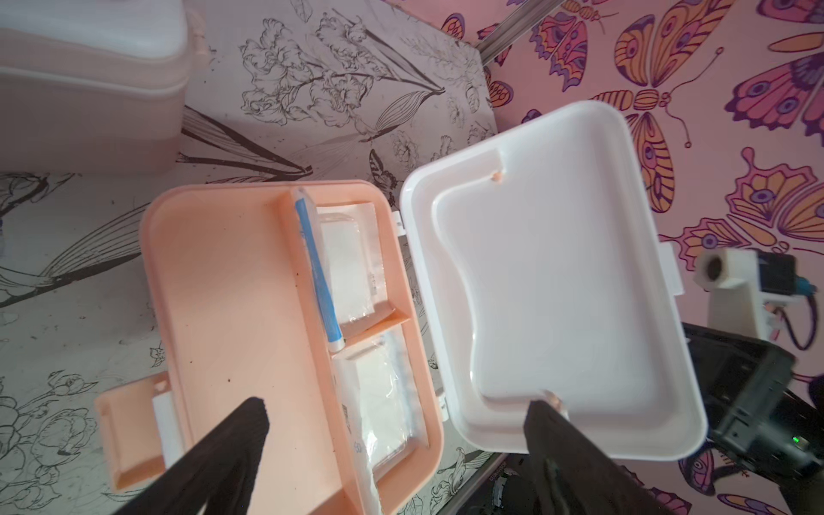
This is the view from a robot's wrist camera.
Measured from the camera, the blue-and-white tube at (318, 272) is 0.181 metres away.
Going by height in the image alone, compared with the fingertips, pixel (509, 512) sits lower.
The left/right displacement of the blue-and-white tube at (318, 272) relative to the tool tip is 0.050 metres left.
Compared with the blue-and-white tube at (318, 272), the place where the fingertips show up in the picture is lower.
